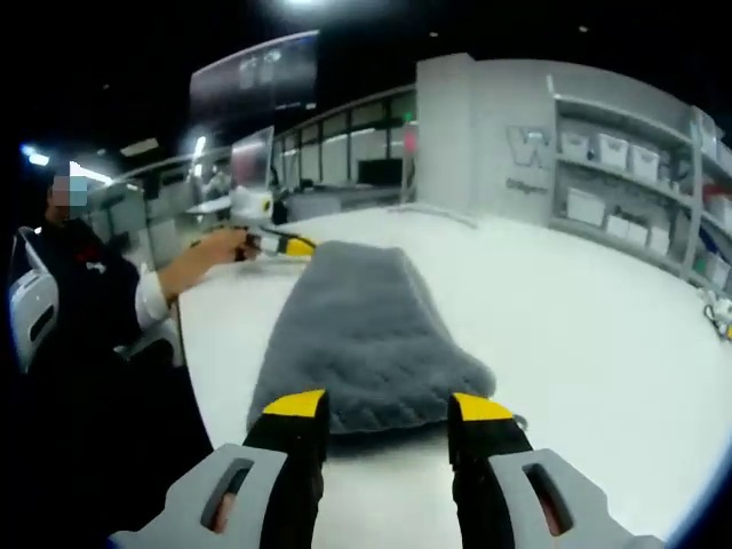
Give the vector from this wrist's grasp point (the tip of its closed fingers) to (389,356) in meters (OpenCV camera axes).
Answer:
(-0.004, -0.002, 0.050)

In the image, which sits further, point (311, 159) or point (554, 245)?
point (311, 159)

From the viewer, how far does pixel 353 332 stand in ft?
0.700

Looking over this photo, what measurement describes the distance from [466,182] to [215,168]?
15.261 feet

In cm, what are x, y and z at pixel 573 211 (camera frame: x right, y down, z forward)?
(188.8, -72.0, 171.9)

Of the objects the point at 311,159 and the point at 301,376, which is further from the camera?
the point at 311,159

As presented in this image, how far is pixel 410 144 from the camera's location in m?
2.811

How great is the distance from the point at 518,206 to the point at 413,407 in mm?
2997

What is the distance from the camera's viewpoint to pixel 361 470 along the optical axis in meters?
0.127

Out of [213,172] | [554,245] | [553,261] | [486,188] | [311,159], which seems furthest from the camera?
[311,159]

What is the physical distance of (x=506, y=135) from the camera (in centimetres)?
218.3

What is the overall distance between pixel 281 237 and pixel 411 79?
4.034m

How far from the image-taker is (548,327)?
26.0 cm

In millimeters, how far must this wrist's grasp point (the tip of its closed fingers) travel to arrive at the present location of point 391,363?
43

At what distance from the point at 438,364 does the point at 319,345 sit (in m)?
0.095

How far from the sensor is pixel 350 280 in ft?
1.018

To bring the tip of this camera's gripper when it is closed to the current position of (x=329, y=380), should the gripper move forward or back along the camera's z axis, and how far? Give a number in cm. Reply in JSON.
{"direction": "forward", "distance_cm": 3.1}

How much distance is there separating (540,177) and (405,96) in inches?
103.69

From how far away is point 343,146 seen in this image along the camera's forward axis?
14.347 ft

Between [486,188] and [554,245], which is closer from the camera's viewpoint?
[554,245]

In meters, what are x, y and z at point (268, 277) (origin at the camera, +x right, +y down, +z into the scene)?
(-0.205, -0.014, 0.414)

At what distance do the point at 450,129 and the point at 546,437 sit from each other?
325.3 centimetres

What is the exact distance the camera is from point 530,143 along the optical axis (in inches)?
80.67

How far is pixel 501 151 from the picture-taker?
7.570 feet

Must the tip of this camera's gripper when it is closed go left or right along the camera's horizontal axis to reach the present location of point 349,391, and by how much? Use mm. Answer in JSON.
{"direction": "left", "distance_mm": 31}

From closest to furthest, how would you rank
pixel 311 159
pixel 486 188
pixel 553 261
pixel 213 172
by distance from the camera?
pixel 553 261 → pixel 486 188 → pixel 213 172 → pixel 311 159

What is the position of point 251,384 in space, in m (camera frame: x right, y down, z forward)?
(-0.121, 0.094, 0.192)
